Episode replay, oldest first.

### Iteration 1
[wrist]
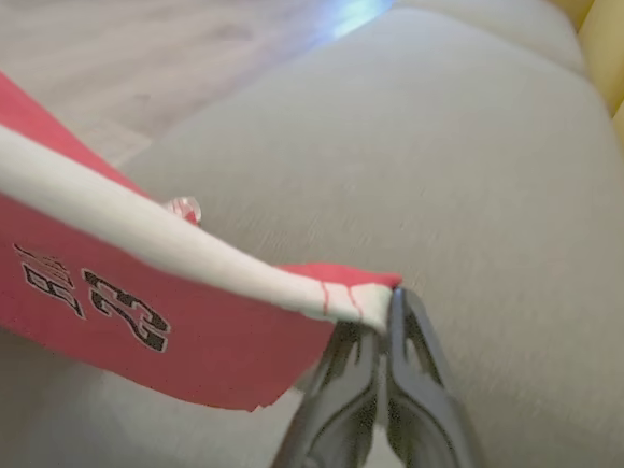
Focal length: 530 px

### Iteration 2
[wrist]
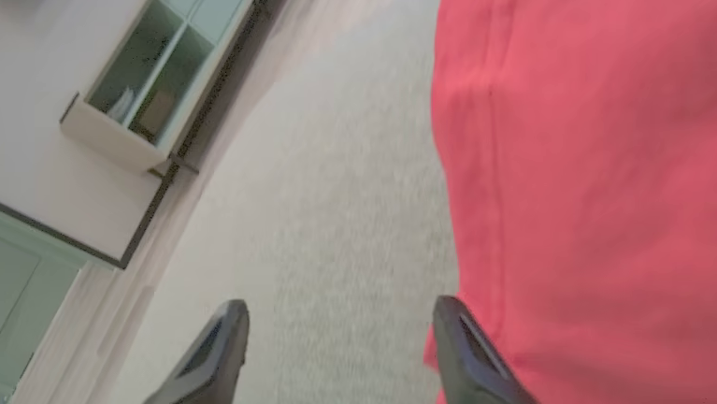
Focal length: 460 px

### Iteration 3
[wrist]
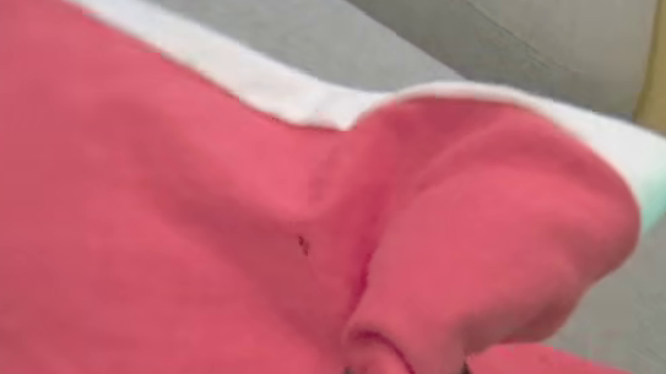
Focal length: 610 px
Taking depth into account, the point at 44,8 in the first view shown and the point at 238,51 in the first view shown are 0.53 metres apart.
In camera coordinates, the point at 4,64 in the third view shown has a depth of 0.22 metres.
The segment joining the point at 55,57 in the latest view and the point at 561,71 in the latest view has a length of 0.34 metres.
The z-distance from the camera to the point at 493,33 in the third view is 0.43 metres.
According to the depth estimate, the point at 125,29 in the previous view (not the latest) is 2.00 metres from the camera.
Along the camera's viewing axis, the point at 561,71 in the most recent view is 0.44 metres out.
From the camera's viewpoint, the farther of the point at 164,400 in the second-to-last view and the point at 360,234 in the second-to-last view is the point at 360,234 in the second-to-last view.
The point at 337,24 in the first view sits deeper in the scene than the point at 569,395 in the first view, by 1.89 metres.
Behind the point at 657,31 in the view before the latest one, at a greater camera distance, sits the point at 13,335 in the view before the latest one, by 1.92 metres.
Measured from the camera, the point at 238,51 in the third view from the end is 1.70 metres away.
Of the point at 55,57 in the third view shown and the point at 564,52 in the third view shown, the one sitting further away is the point at 564,52 in the third view shown.
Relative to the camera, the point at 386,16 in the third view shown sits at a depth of 0.43 metres.
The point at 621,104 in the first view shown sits 1.17 metres from the camera.
